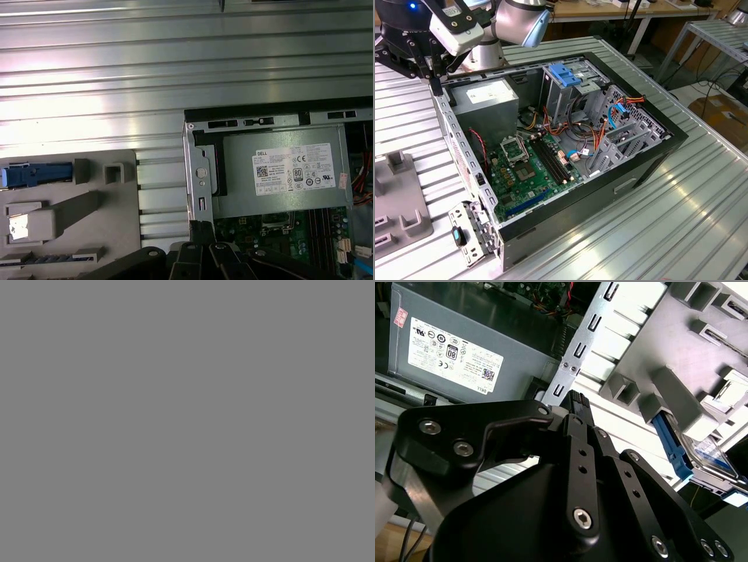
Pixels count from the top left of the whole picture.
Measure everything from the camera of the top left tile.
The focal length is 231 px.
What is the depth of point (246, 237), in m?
0.346
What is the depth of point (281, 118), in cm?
21.0
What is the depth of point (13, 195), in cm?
35.6
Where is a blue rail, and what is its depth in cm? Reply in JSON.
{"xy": [34, 173], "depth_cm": 24.3}
